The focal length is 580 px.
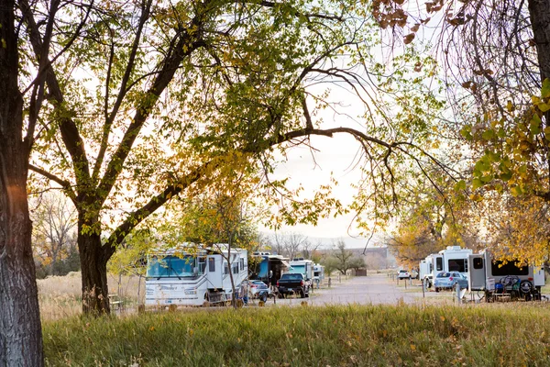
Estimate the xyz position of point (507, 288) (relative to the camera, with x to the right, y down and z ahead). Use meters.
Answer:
(10.20, 4.61, 25.56)

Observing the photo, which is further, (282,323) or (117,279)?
(117,279)

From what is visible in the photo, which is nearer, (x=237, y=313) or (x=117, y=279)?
(x=237, y=313)

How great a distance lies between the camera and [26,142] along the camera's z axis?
27.1ft

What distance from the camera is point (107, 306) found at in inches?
530

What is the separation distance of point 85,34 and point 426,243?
4591 cm

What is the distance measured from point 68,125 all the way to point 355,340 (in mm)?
8728

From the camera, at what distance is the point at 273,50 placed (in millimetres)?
9977

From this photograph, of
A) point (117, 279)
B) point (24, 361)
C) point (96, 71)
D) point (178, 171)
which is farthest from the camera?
point (117, 279)

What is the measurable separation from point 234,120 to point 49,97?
206 inches

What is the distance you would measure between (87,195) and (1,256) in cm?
516

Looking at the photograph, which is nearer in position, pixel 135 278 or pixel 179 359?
pixel 179 359

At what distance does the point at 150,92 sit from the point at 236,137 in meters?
3.09

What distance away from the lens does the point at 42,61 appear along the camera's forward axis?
8.24 m

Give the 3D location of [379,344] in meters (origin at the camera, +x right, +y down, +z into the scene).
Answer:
(1.52, 2.35, 8.52)

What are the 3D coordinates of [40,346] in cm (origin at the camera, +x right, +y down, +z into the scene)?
(-315, 219, 782)

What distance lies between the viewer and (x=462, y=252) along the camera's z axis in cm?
3716

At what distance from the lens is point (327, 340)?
8.59m

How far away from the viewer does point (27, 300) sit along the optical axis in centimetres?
770

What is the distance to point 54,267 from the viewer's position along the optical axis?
167ft

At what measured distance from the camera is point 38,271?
48406 millimetres

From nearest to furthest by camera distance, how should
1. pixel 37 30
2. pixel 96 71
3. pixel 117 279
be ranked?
pixel 37 30 → pixel 96 71 → pixel 117 279

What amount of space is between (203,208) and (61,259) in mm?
39302
